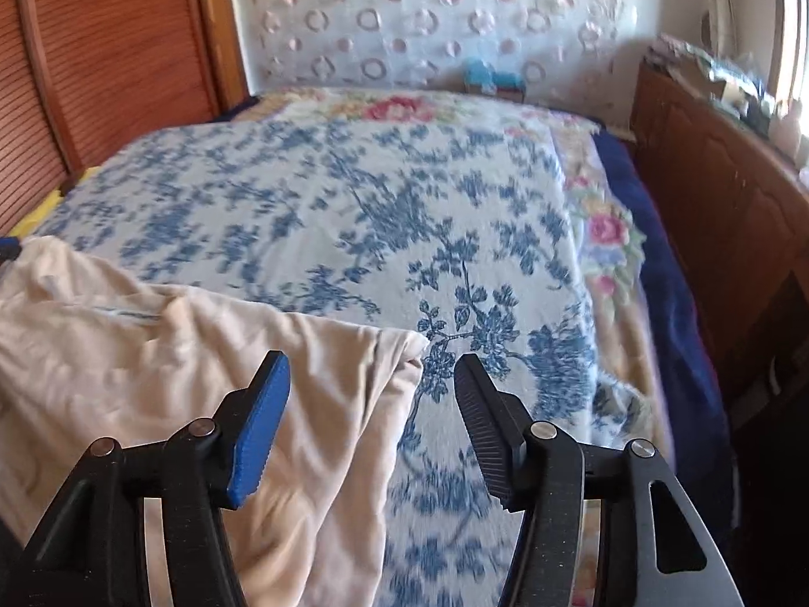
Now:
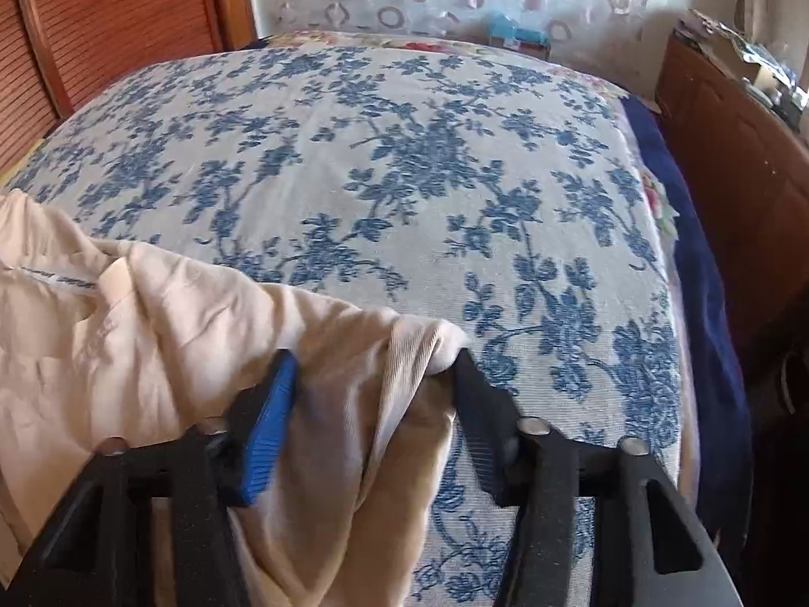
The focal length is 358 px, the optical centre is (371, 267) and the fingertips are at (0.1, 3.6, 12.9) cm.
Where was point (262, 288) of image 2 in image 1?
[285, 315]
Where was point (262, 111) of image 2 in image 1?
[269, 183]
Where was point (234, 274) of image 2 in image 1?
[264, 306]
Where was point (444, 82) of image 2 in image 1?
[412, 152]
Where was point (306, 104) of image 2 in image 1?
[303, 177]
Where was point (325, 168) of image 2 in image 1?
[321, 231]
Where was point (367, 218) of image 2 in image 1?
[352, 267]
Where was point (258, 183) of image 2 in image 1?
[272, 243]
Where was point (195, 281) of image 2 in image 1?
[237, 311]
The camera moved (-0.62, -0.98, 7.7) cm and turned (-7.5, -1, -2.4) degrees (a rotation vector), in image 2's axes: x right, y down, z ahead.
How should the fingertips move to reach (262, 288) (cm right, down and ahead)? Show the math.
Same point in image 1: (285, 315)
Lens distortion: small
With the camera's turn undone = (285, 315) rotated by (7.5, 1, 2.4) degrees = (291, 264)
Shift in x = 291 - 262 = 29 px
Pixels from centre = 291 - 371 = -80 px
Depth = (focal length · move right - pixels from centre · move ahead) / shift = (358 · (-0.62) - (-80) · 7.7) / 29 = (-221.96 - (-616)) / 29 = 394.04 / 29 = 13.6 cm
Right of the camera ≈ -4.3 cm
Down from the camera ≈ 0.8 cm
Offset = (right, down, depth) - fingertips = (-4.3, 0.8, 13.6) - (0.1, 3.6, 12.9) = (-4.4, -2.8, 0.7) cm
Between the fingers? no
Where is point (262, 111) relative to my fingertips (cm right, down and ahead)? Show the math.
Same point in image 1: (269, 183)
Lens distortion: too large to triangulate
Estimated depth ≈ 25.9 cm
Right of the camera ≈ -8.8 cm
Down from the camera ≈ -12.5 cm
Offset = (right, down, depth) - fingertips = (-8.8, -12.5, 25.9) - (0.1, 3.6, 12.9) = (-8.9, -16.1, 13.0) cm
Between the fingers? no
